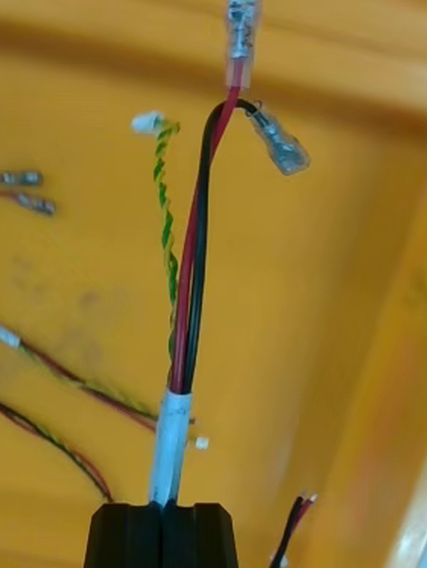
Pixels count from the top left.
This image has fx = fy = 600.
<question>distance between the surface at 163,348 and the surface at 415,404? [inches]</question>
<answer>4in.</answer>
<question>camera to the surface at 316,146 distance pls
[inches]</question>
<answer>10in.</answer>
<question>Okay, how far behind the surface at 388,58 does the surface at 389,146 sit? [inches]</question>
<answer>3in.</answer>
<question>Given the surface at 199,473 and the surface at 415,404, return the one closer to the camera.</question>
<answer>The surface at 415,404.</answer>
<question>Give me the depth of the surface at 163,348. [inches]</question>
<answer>11in.</answer>
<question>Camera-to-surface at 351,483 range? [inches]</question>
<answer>12in.</answer>
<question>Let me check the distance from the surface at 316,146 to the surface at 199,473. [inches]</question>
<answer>7in.</answer>
